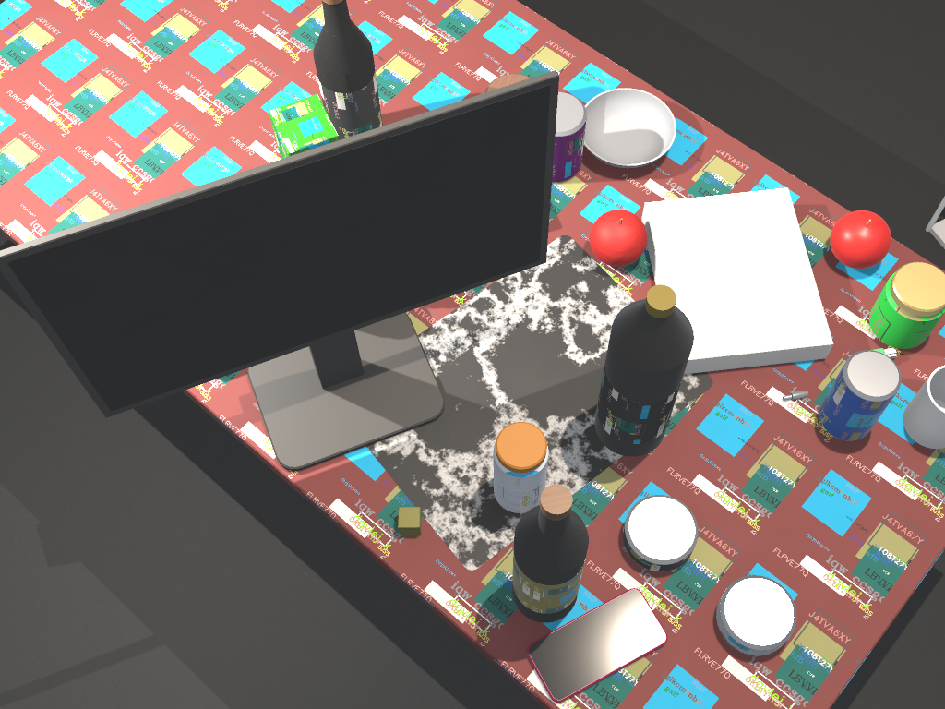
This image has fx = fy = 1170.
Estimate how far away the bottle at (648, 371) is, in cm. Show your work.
Physical span ≈ 8.4 cm
Edges: (606, 359), (680, 381)
Span in the image = sqrt((680 - 606)^2 + (381 - 359)^2) = 77 px
Distance from the camera = focal length * physical span / span in the image = 1170 * 8.4 / 77 = 127.6 cm
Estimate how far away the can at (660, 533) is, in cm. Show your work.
Physical span ≈ 8.8 cm
Edges: (660, 495), (660, 570)
Span in the image = 570 - 495 = 75 px
Distance from the camera = focal length * physical span / span in the image = 1170 * 8.8 / 75 = 137.3 cm
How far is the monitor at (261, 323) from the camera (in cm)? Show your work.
Physical span ≈ 53.6 cm
Edges: (80, 383), (547, 231)
Span in the image = sqrt((547 - 80)^2 + (383 - 231)^2) = 491 px
Distance from the camera = focal length * physical span / span in the image = 1170 * 53.6 / 491 = 127.7 cm
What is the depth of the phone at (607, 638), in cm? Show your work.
Physical span ≈ 15.0 cm
Edges: (538, 676), (653, 613)
Span in the image = sqrt((653 - 538)^2 + (676 - 613)^2) = 131 px
Distance from the camera = focal length * physical span / span in the image = 1170 * 15.0 / 131 = 134.0 cm
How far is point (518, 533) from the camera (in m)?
1.186
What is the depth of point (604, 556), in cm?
137.5
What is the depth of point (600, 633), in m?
1.324
